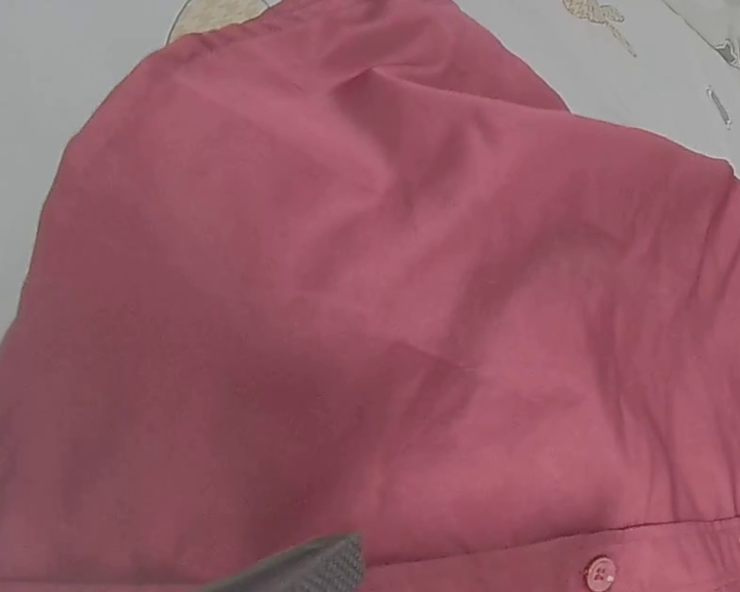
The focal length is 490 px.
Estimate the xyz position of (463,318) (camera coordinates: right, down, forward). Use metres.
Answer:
(0.025, 0.006, 0.133)

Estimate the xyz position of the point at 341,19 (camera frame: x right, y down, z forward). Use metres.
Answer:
(-0.017, -0.101, 0.175)

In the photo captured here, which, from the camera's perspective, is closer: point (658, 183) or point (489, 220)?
point (489, 220)

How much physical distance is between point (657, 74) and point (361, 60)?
26.7cm

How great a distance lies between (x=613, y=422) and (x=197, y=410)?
0.428 feet

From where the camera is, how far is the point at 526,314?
0.144 m

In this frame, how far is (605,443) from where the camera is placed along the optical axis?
151 mm

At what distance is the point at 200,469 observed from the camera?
0.352ft

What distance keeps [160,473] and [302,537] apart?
0.033m

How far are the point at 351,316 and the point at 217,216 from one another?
39 mm

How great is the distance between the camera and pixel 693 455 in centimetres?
16.9

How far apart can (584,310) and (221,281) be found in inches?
4.59

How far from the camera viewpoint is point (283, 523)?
0.109m

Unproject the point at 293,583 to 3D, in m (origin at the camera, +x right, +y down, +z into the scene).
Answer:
(-0.016, 0.048, 0.080)

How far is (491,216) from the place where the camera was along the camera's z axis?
13.7cm

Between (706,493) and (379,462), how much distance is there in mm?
151

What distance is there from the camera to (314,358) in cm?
11.9

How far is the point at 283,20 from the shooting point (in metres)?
0.165

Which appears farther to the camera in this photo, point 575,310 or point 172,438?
point 575,310

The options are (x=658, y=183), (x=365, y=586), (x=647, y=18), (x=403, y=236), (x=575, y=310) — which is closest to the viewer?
(x=365, y=586)

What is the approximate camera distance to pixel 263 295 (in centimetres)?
11.8

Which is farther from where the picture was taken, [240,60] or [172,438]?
[240,60]

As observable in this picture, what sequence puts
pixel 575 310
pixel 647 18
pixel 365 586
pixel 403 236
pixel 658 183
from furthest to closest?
pixel 647 18 > pixel 658 183 > pixel 575 310 > pixel 403 236 > pixel 365 586
